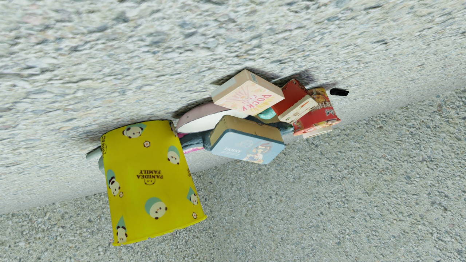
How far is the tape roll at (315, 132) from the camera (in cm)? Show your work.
Edges: (302, 136), (332, 127)
Actual span ≈ 9.0 cm
Span in pixels = √((332 - 302)² + (136 - 127)²) = 31 px
Focal length ≈ 330 px
Depth = focal length · actual span / span in pixels = 330 · 9.0 / 31 = 95.8 cm
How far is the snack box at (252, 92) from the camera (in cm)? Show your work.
Edges: (211, 93), (284, 98)
Actual span ≈ 14.6 cm
Span in pixels = √((284 - 211)² + (98 - 93)²) = 73 px
Depth = focal length · actual span / span in pixels = 330 · 14.6 / 73 = 66.0 cm
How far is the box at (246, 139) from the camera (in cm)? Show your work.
Edges: (210, 132), (283, 149)
Actual span ≈ 17.3 cm
Span in pixels = √((283 - 210)² + (149 - 132)²) = 75 px
Depth = focal length · actual span / span in pixels = 330 · 17.3 / 75 = 76.1 cm
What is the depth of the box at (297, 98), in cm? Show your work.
Edges: (276, 114), (307, 90)
Actual span ≈ 9.4 cm
Span in pixels = √((307 - 276)² + (114 - 90)²) = 39 px
Depth = focal length · actual span / span in pixels = 330 · 9.4 / 39 = 79.5 cm
